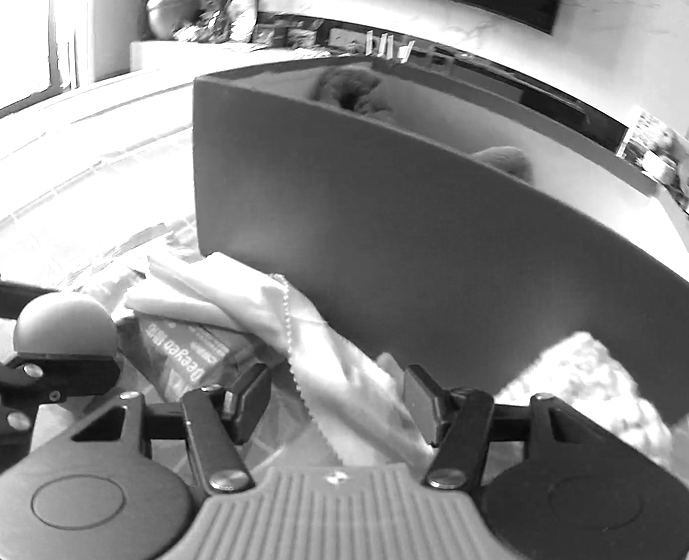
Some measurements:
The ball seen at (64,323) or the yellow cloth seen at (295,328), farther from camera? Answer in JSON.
{"value": "yellow cloth"}
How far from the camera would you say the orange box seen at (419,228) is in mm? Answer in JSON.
{"value_mm": 141}
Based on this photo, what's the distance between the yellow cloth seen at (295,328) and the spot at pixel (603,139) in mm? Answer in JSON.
{"value_mm": 1600}
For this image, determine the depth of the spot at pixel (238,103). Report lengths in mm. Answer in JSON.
{"value_mm": 149}
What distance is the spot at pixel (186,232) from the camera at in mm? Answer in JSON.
{"value_mm": 243}
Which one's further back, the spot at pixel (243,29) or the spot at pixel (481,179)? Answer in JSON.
{"value": "spot at pixel (243,29)"}
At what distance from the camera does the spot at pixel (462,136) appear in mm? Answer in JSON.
{"value_mm": 301}
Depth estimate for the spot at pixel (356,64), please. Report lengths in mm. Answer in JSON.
{"value_mm": 281}
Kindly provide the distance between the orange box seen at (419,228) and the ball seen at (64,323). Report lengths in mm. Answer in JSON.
{"value_mm": 145}
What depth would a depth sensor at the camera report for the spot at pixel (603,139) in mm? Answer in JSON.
{"value_mm": 1170}
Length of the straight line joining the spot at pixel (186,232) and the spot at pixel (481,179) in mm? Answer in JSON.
{"value_mm": 202}
